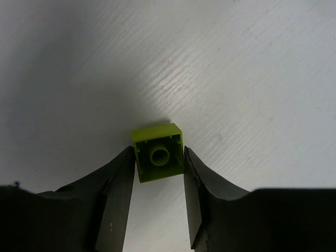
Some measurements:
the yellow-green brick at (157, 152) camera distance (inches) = 6
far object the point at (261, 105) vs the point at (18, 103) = point at (261, 105)
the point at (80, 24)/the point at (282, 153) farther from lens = point at (282, 153)
